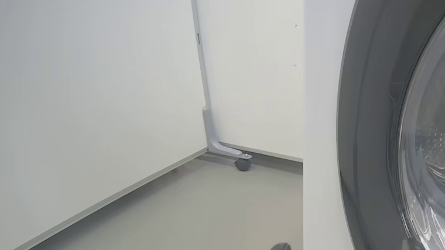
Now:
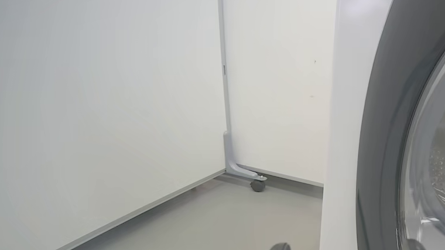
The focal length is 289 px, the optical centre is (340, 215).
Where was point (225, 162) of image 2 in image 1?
[207, 140]
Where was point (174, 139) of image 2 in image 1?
[147, 118]
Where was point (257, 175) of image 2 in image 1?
[241, 154]
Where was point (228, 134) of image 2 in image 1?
[207, 110]
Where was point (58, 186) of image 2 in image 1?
[22, 174]
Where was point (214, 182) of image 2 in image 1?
[196, 162]
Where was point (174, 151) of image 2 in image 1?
[149, 130]
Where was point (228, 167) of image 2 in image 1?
[210, 146]
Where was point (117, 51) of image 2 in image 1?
[74, 20]
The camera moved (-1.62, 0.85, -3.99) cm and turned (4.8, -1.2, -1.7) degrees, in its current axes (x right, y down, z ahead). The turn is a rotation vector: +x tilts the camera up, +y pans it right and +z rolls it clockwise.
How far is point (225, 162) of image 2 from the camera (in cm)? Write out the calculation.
Same point in image 1: (207, 140)
Lens distortion: small
Without the rotation = (207, 140) rotated by (-4.8, 1.2, 1.7) degrees = (218, 162)
Parallax in x = 218 - 225 = -7 px, too small to triangulate
Depth ≈ 127.2 cm
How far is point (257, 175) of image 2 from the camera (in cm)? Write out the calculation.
Same point in image 1: (241, 154)
Lens distortion: small
Without the rotation = (241, 154) rotated by (-4.8, 1.2, 1.7) degrees = (251, 176)
Parallax in x = 251 - 257 = -6 px, too small to triangulate
Depth ≈ 128.7 cm
